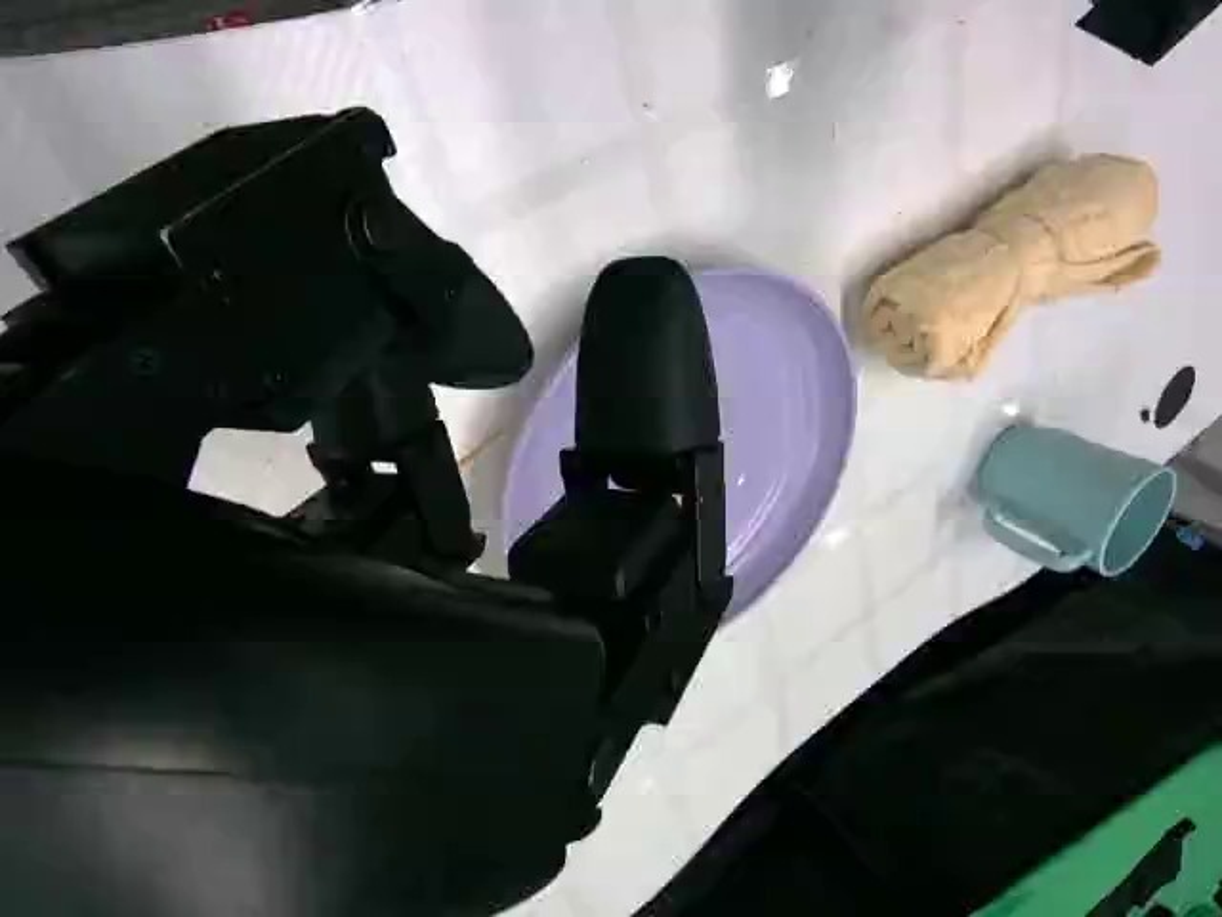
Which is the closer of the two, the towel or the mug?
A) the towel B) the mug
A

How wide is the mug, so I know how far to open the claw?
A) 8.1 centimeters B) 36.9 centimeters C) 17.3 centimeters
A

If I'm looking through this camera, how far away is the lilac plate?
A) 119.2 centimeters B) 54.0 centimeters C) 36.4 centimeters D) 80.3 centimeters
C

